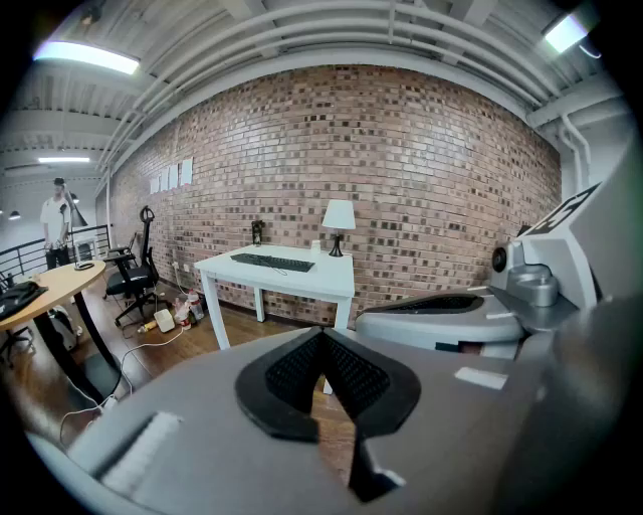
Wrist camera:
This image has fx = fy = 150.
Query: the depth at the point at (346, 157)? Report lengths in inches. Return JSON.
Result: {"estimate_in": 37.9}
Query: the depth at the keyboard seen at (272, 264)? Report lengths in inches. Return JSON.
Result: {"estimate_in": 28.4}
Query: the depth at the point at (204, 182)? Report lengths in inches. Return JSON.
Result: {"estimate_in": 47.6}
Query: the depth at the point at (238, 127)? Report lengths in inches. Return JSON.
Result: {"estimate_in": 40.4}
Query: the depth at the point at (201, 310)? Report lengths in inches. Return JSON.
Result: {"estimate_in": 50.7}
Query: the depth at the point at (206, 176)? Report lengths in inches. Return JSON.
Result: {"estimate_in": 46.8}
